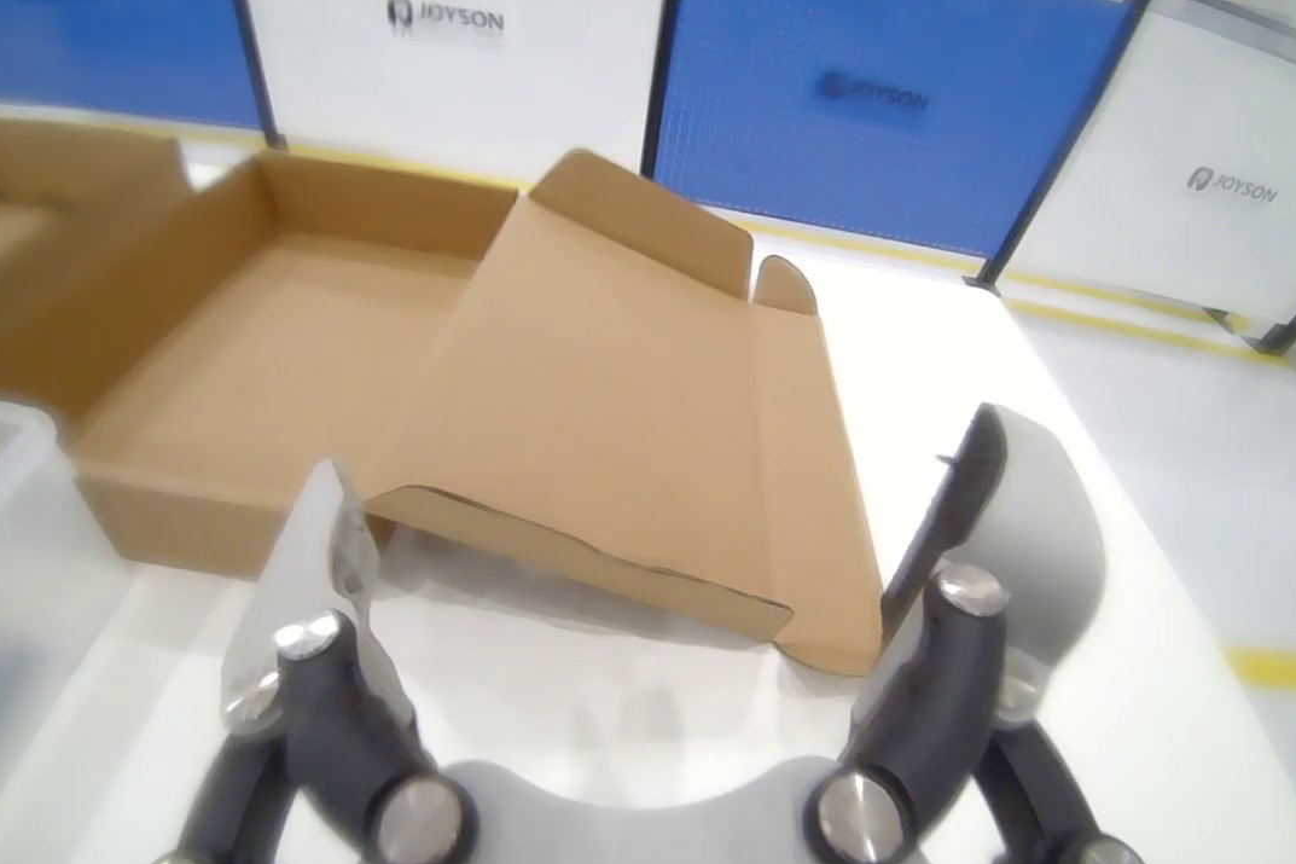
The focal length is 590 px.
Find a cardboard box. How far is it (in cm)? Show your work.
Pixel: (559, 380)
Edge pixels: (44, 304), (843, 433)
Size in the image = sqrt((843 - 44)^2 + (433 - 304)^2) = 809 px
Actual size ≈ 48.3 cm
Distance = focal length * actual size / size in the image = 590 * 48.3 / 809 = 35.2 cm
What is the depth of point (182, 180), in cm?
44.8
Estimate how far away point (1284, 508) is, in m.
1.792
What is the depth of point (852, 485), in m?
0.374
